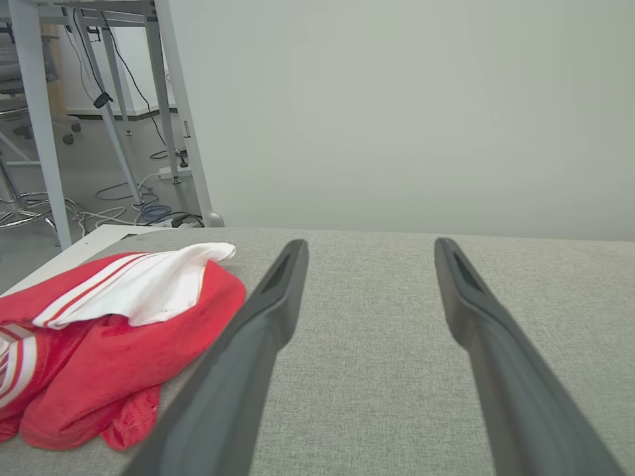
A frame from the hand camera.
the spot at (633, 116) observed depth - 48.4 cm
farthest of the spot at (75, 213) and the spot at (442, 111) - the spot at (75, 213)
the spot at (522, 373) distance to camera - 5.8 cm
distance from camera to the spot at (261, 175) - 71.8 cm
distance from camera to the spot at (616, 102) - 48.1 cm
